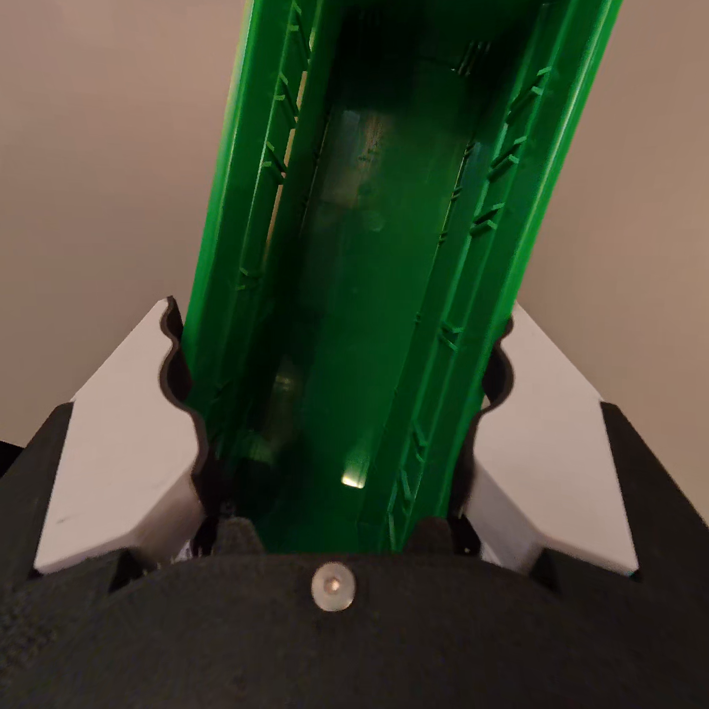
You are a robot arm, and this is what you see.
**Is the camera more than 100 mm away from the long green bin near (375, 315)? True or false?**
True

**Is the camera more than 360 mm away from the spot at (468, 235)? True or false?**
False

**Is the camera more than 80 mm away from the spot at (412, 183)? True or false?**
True

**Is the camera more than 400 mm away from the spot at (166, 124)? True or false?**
False

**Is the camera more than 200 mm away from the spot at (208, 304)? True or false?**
False

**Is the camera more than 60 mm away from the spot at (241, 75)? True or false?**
True

